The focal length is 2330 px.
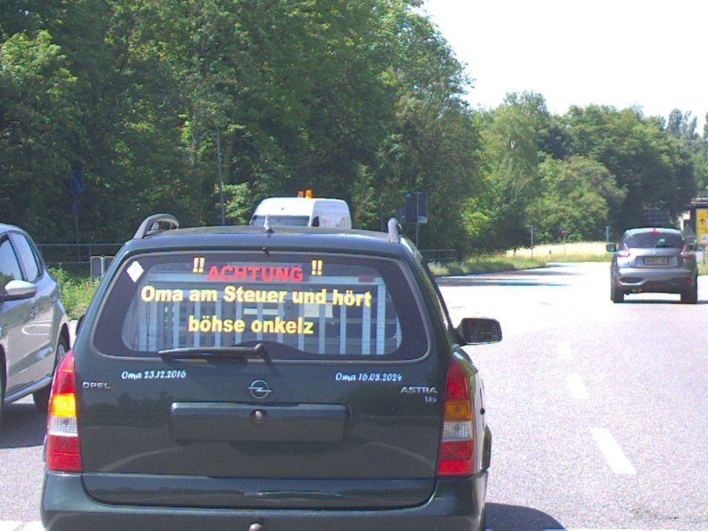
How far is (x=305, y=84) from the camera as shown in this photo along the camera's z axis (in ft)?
260

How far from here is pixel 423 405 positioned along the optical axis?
319 inches

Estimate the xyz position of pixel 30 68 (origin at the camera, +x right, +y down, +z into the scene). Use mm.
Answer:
(-8695, -5259, 62979)

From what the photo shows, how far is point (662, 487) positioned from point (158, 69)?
60.0 meters

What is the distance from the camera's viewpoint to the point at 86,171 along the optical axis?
6541cm

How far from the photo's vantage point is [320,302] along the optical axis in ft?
27.9

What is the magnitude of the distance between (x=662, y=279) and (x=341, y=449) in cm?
3931

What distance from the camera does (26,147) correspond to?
59484 millimetres

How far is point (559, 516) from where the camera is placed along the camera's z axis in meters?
11.8

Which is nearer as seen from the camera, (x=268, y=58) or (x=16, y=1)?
(x=16, y=1)

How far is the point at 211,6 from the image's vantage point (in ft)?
248

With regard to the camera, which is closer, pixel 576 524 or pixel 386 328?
pixel 386 328

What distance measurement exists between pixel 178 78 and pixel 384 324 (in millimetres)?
63464

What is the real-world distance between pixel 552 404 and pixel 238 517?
1093 centimetres

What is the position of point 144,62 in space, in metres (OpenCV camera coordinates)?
(-6.59, -6.36, 73.71)

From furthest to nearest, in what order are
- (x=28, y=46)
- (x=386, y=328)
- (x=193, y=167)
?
(x=193, y=167) > (x=28, y=46) > (x=386, y=328)

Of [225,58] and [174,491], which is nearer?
[174,491]

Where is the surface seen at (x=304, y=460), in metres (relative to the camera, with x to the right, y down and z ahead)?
(-0.17, 0.66, 8.01)

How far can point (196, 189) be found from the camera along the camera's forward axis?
2906 inches

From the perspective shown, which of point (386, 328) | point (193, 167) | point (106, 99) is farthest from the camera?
point (193, 167)

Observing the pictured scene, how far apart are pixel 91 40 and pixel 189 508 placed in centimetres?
5855

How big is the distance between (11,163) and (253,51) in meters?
18.4

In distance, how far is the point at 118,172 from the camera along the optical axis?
67329 mm
